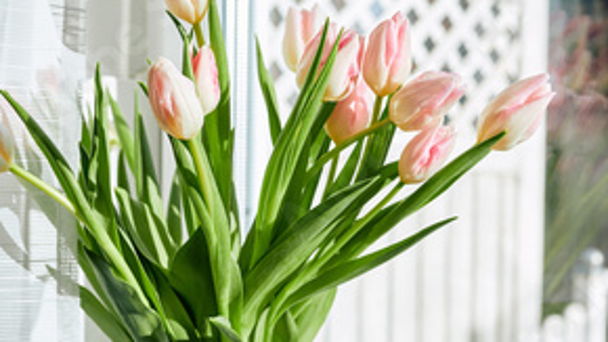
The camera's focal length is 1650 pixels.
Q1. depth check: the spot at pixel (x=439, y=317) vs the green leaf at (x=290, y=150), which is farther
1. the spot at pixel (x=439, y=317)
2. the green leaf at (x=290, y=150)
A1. 1

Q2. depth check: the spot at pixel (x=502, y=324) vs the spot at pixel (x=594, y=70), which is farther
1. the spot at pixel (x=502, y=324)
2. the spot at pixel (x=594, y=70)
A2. 1

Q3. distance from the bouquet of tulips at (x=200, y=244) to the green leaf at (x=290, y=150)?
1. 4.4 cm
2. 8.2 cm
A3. 2

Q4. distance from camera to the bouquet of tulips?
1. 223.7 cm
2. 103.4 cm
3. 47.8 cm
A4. 2

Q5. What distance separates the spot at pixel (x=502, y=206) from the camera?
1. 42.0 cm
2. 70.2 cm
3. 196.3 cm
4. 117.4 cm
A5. 4

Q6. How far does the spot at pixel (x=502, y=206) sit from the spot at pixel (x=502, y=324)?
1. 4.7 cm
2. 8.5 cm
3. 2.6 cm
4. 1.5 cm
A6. 2

